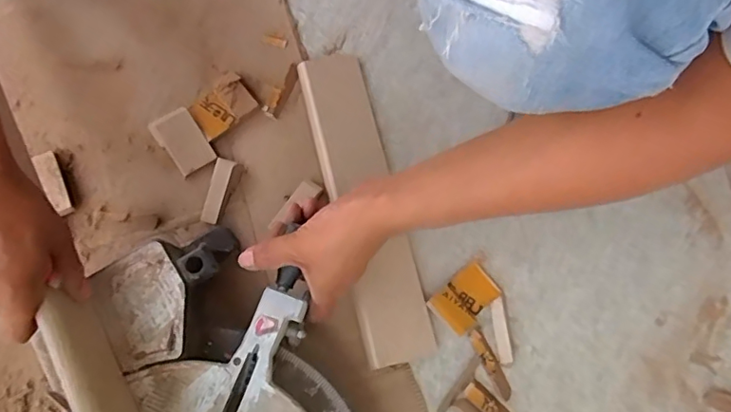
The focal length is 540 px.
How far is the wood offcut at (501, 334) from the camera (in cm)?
54.3
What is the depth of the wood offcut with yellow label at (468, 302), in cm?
54.9
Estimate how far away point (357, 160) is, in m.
0.582
